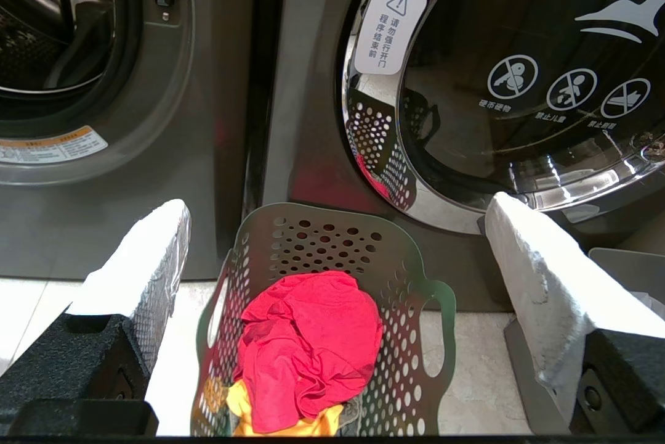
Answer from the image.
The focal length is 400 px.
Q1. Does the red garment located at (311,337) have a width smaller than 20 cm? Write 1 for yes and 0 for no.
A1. 0

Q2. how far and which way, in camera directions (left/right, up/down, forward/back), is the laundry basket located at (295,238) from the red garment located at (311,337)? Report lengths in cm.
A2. Left: 2.7 cm; up: 15.4 cm; forward: 3.0 cm.

